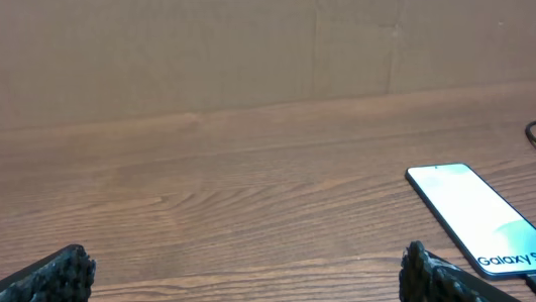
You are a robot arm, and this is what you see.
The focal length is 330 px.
**Question:** If the hand keeps moving straight where it points, how far until the fingertips are level with the phone located at (508, 250)? (in inches)
**Answer:** ~5.7 inches

**Question:** From the jaws, how far left or right is the phone located at (508, 250)? (in inches)
**Answer:** right: 8.9 inches

